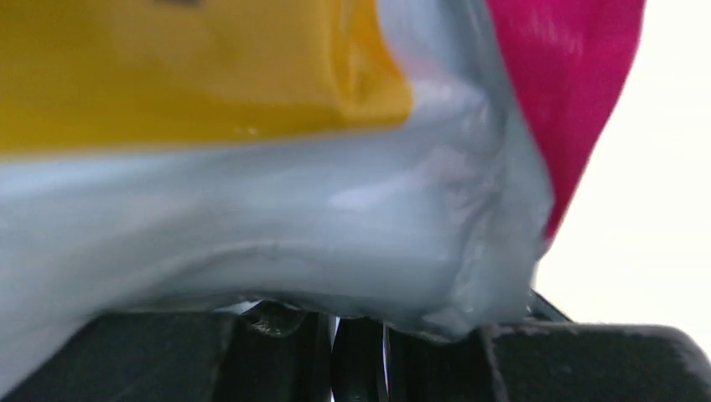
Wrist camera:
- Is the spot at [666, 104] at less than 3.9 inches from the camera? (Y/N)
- N
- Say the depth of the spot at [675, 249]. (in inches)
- Somewhere near 8.7 inches.
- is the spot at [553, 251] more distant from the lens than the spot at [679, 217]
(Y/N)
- Y
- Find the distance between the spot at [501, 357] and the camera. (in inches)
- Close to 1.2 inches.
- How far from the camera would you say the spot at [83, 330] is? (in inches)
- Around 1.3 inches.
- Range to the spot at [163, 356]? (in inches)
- It's 1.2 inches away.
